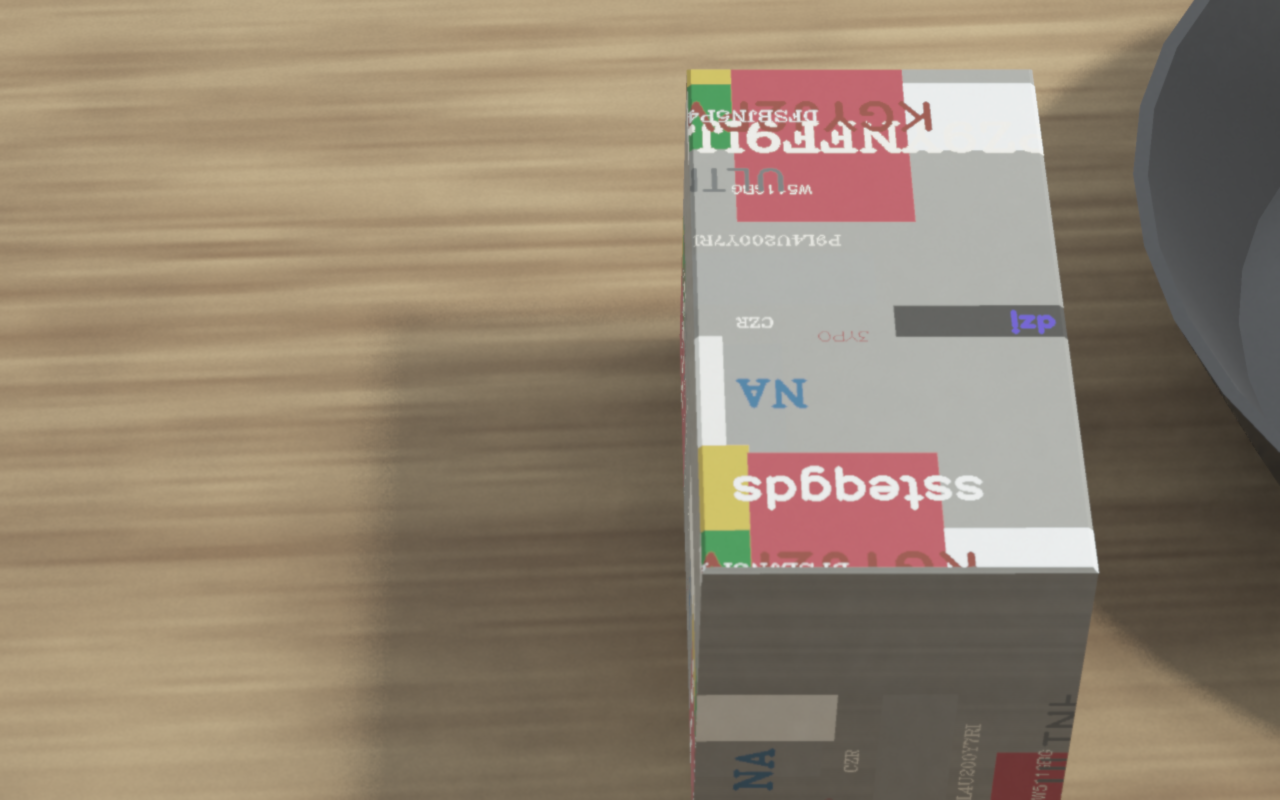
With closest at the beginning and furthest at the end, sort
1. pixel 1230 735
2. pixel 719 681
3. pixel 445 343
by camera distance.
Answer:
pixel 719 681
pixel 1230 735
pixel 445 343

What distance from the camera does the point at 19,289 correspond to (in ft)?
2.434

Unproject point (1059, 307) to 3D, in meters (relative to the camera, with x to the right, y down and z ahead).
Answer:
(0.077, -0.017, 0.633)

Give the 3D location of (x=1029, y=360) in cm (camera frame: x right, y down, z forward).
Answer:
(7.0, -0.7, 62.4)

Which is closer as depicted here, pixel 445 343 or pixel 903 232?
pixel 903 232

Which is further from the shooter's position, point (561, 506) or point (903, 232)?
point (561, 506)

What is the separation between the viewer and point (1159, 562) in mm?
693

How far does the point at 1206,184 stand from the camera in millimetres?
734

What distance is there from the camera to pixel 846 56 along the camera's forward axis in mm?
796

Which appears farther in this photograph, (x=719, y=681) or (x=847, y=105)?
(x=847, y=105)

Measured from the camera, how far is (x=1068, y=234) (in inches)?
29.78

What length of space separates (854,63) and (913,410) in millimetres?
195

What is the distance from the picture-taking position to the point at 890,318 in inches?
24.84

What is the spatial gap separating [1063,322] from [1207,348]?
5.1cm

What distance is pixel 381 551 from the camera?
0.693m

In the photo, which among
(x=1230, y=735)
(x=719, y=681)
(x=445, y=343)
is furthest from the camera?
(x=445, y=343)

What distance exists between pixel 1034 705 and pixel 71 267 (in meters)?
0.247

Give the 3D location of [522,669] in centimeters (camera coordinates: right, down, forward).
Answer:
(-2.3, 5.2, 67.2)

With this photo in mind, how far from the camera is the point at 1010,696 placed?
616mm

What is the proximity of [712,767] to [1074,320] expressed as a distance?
15.8cm

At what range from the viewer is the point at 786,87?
67.4 centimetres

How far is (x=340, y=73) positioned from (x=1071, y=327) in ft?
0.588
